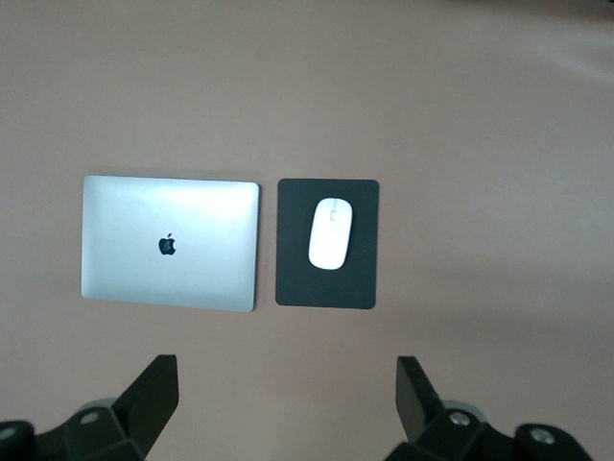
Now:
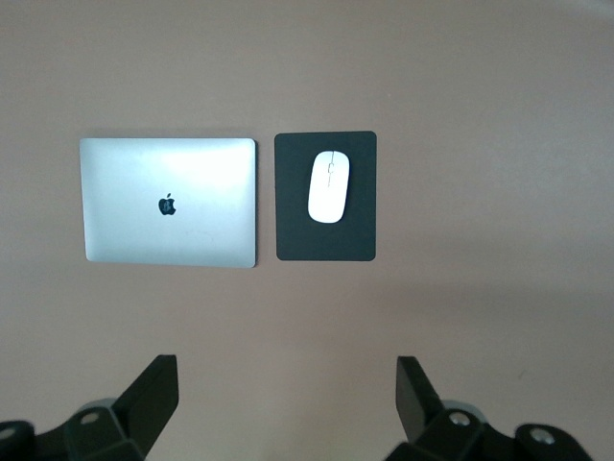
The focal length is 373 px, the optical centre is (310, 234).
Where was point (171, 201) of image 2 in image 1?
[171, 241]
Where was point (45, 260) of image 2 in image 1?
[39, 296]
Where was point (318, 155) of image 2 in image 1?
[321, 201]
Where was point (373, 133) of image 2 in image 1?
[376, 183]
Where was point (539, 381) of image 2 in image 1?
hidden
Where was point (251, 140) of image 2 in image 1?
[255, 184]
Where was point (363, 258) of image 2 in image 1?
[362, 306]
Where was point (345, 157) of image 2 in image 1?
[348, 204]
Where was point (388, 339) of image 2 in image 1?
[386, 390]
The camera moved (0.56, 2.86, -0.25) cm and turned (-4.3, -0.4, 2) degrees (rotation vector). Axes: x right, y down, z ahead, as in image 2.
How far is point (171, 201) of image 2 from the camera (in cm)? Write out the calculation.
In image 1: (171, 241)
Lens distortion: small
With the camera's turn undone = (171, 241) rotated by (4.3, 0.4, -2) degrees = (174, 218)
Shift in y = 218 − 201 = 17 px
Pixels from centre = 218 − 234 = -16 px
Depth = (focal length × move down − pixels from centre × move ahead) ÷ shift = (373 × 2.86 − (-16) × (-0.25)) ÷ 17 = (1066.78 − 4) ÷ 17 = 1062.78 ÷ 17 = 62.5 cm
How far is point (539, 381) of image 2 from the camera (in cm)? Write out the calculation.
In image 1: hidden, so can't triangulate
Estimated depth ≈ 61.2 cm
